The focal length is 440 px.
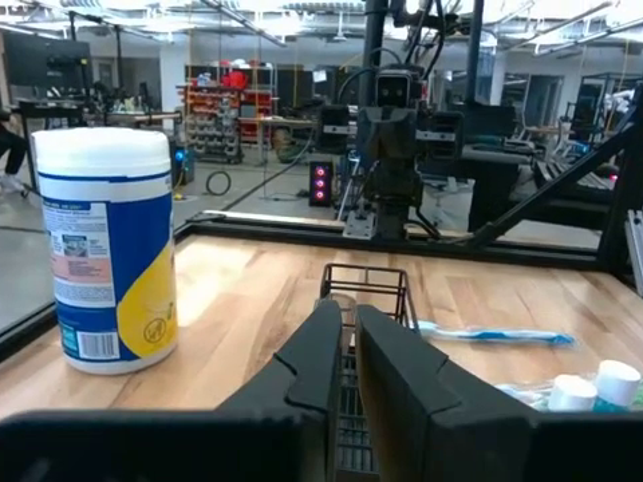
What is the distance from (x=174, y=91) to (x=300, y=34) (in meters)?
1.469

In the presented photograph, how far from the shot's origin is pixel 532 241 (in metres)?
0.808

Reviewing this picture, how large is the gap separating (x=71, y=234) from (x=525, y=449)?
384 millimetres

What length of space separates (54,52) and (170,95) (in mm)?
1207

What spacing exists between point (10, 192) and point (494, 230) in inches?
199.65

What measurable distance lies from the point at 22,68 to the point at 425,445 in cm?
458.6

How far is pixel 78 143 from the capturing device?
0.333m

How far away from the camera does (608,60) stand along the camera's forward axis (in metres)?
4.103

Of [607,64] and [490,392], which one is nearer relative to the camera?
[490,392]

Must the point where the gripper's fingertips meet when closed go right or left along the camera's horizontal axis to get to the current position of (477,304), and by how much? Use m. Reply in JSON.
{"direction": "right", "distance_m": 0.202}

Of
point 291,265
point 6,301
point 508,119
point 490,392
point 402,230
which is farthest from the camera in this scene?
point 6,301

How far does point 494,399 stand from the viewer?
6.2 centimetres

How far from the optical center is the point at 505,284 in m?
0.660

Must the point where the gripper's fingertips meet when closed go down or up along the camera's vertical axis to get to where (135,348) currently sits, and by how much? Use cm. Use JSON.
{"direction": "down", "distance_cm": 7.9}

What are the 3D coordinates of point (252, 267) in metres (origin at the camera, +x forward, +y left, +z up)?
(0.674, 0.108, -0.041)

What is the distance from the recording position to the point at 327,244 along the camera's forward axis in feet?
2.590

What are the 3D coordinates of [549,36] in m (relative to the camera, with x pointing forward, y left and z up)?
(4.112, -2.133, 1.912)

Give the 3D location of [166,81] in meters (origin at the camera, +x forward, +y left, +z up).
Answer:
(4.553, 1.648, 1.700)

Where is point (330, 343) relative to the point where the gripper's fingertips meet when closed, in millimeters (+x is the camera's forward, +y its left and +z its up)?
(-30, 5, 1)

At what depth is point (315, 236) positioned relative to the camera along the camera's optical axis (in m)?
0.795

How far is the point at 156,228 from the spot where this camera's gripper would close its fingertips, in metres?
0.310

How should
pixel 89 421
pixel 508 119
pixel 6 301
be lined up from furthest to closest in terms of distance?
pixel 6 301
pixel 508 119
pixel 89 421

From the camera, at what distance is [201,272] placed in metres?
0.638

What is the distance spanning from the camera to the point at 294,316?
20.78 inches

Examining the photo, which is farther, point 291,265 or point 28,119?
point 28,119

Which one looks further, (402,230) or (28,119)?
(28,119)

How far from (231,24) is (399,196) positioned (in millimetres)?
4474
